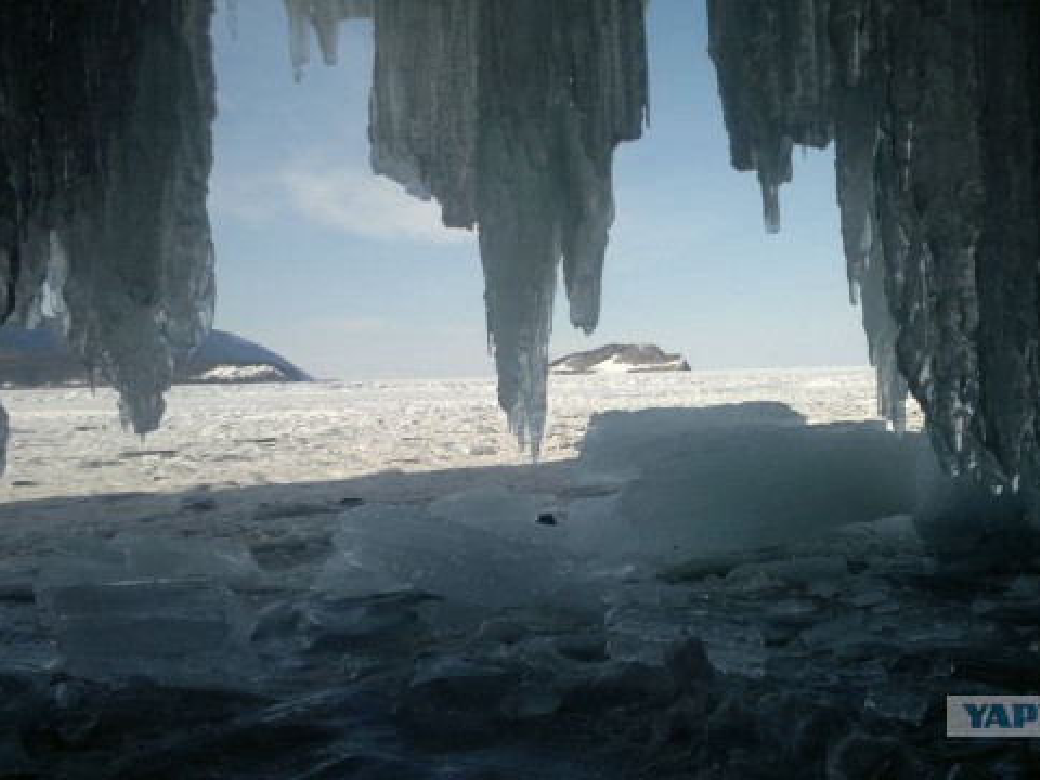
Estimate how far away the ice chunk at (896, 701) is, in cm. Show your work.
Edge pixels: (866, 690), (929, 705)
True span ≈ 17.6 cm
Apparent span = √((929 − 866)² + (705 − 690)²) = 65 px
Focal length ≈ 800 px
Depth = focal length × true span ÷ apparent span = 800 × 17.6 ÷ 65 = 216.6 cm
